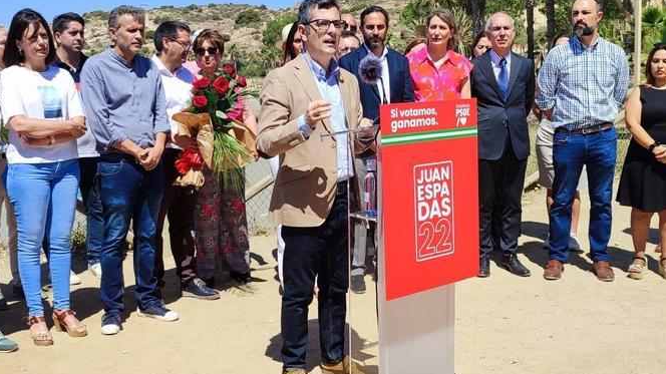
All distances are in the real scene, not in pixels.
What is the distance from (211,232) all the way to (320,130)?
103 inches

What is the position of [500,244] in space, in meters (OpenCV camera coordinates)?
(1.62, 0.56, 7.40)

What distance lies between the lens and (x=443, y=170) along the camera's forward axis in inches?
144

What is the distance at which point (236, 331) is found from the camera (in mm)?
5435

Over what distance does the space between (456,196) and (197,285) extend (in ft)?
10.4

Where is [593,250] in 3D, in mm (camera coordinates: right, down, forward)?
(2319, 563, 6811)

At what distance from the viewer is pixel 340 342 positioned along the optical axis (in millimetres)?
4613

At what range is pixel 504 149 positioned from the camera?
662 cm

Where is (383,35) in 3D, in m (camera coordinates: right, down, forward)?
(0.41, -1.22, 6.05)

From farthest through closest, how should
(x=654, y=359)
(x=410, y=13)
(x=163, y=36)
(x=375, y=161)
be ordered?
(x=410, y=13) → (x=163, y=36) → (x=654, y=359) → (x=375, y=161)

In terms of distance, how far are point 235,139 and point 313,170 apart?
1.97m

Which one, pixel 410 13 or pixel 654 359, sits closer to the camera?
pixel 654 359

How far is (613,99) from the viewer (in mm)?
6584

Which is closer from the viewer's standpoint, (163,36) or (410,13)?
(163,36)

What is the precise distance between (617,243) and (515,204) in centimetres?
170

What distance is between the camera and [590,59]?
650cm

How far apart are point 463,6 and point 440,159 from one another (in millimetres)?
46501

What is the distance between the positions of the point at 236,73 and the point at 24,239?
205cm

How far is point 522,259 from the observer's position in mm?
7398

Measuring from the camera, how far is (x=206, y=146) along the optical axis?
224 inches

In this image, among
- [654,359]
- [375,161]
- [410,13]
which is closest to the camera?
[375,161]

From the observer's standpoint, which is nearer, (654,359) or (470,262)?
(470,262)

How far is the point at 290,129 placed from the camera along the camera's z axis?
3.73 meters
